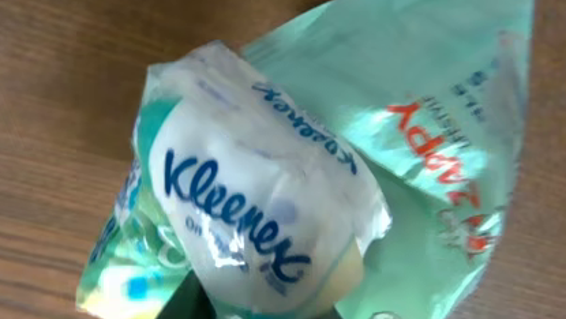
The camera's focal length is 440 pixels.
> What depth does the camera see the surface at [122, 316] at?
The camera is 9.6 cm from the surface at [122, 316].
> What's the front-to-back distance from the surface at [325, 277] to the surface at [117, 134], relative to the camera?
The surface at [117, 134] is farther by 7.2 cm.
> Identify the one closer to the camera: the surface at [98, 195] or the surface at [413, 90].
It's the surface at [413, 90].
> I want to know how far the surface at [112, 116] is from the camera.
13.6 cm.
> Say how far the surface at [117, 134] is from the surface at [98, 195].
My estimate is 2.3 cm.
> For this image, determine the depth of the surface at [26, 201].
Roughly 14.2 cm from the viewpoint.
